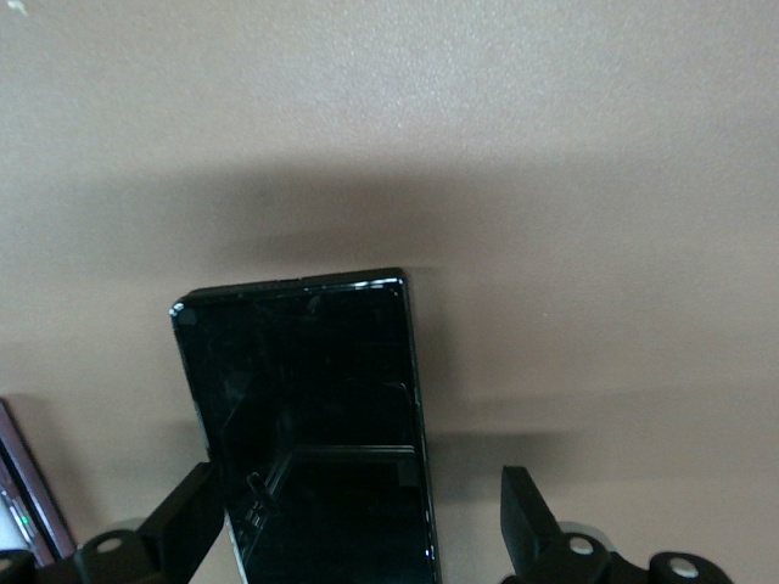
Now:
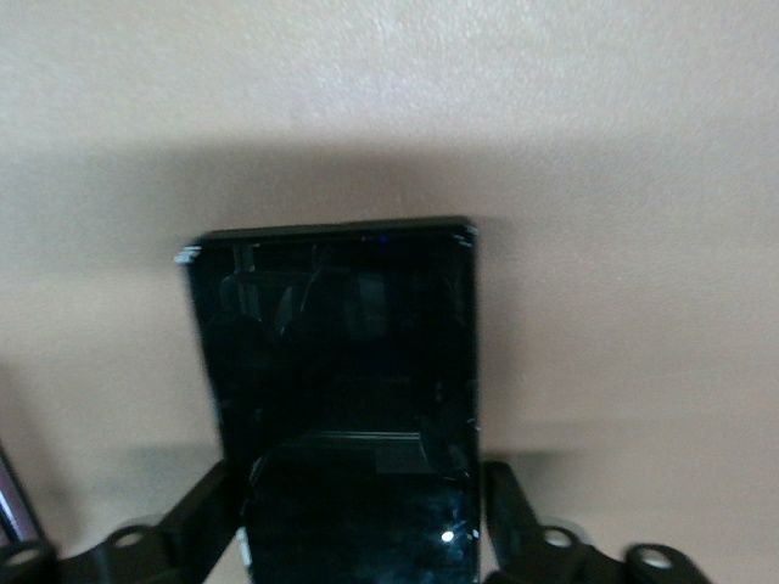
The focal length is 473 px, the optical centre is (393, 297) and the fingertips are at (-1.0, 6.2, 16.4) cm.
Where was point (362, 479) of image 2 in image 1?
[335, 482]
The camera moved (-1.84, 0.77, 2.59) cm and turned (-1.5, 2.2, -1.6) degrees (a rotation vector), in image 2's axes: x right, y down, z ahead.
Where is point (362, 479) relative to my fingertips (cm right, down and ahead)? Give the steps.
Match in image 1: (335, 482)
Lens distortion: small
Corrected for the turn = (335, 482) rotated by (1.5, -2.2, 1.6) degrees = (312, 467)
Shift in x = 312 - 362 = -50 px
Pixels from centre = 312 - 393 = -81 px
Depth = (focal length × move right - pixels from centre × move ahead) / shift = (473 × (-1.84) - (-81) × 2.59) / (-50) = (-870.32 - (-209.79)) / (-50) = -660.53 / (-50) = 13.2 cm
Right of the camera = (x - centre x) × depth / focal length = (362 - 393) × 13.2 / 473 = -0.9 cm
Down from the camera = (y - centre y) × depth / focal length = (479 - 297) × 13.2 / 473 = 5.1 cm
From the fingertips = (right, down, depth) - fingertips = (-0.9, 5.1, 13.2) - (-1.0, 6.2, 16.4) = (0.1, -1.1, -3.2) cm
Would the fingertips close on that exact spot? maybe
